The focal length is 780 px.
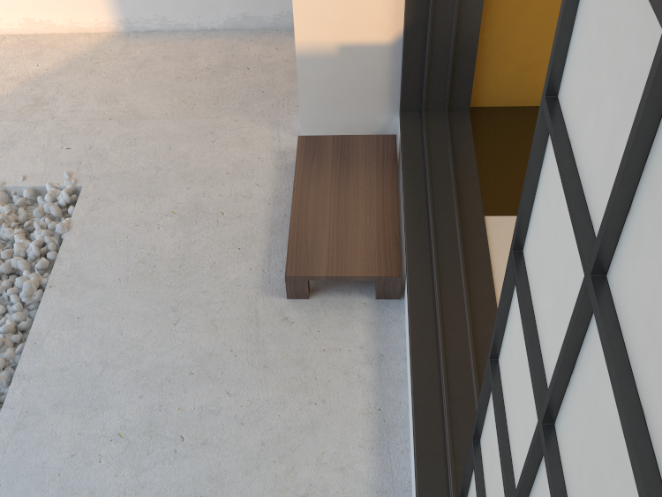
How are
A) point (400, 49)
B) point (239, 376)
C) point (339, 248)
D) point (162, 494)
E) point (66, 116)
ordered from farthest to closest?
point (66, 116), point (400, 49), point (339, 248), point (239, 376), point (162, 494)

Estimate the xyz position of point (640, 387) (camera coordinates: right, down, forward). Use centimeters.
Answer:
(26, 12, 67)

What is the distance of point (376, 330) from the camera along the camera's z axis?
2307 millimetres

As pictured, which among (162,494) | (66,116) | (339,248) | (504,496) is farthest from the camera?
(66,116)

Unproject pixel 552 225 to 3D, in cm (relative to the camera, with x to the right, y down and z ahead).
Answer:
(28, -3, 100)

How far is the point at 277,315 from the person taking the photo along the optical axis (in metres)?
2.36

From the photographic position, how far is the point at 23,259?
8.42 ft

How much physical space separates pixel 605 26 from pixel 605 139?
0.37 feet

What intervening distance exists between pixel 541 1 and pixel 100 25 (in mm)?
1986

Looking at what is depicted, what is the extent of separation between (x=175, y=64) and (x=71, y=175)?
78cm

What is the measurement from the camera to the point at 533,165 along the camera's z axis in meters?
1.07

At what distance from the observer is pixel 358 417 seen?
2.08 m

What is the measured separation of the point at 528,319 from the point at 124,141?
2277mm

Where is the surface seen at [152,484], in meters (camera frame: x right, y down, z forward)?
(-0.46, 0.61, 1.95)

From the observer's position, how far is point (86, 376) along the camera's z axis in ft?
7.25

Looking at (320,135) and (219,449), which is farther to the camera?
(320,135)

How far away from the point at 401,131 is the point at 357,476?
4.26ft

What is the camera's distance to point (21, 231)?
105 inches

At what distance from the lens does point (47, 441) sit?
205 cm

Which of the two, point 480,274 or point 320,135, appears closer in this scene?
point 480,274

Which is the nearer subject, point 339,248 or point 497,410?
point 497,410

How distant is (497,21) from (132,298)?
4.86 feet

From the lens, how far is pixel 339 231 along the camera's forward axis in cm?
248
